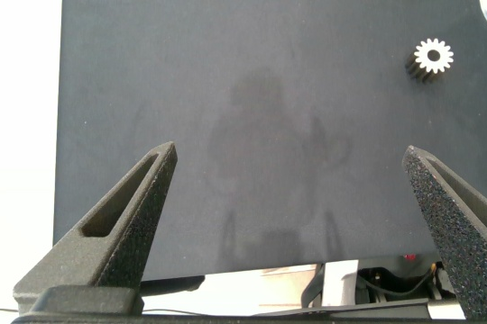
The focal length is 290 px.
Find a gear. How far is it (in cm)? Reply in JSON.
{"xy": [431, 58], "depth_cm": 33.6}
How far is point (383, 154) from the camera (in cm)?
33.3
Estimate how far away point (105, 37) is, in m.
0.372
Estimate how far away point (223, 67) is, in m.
0.360
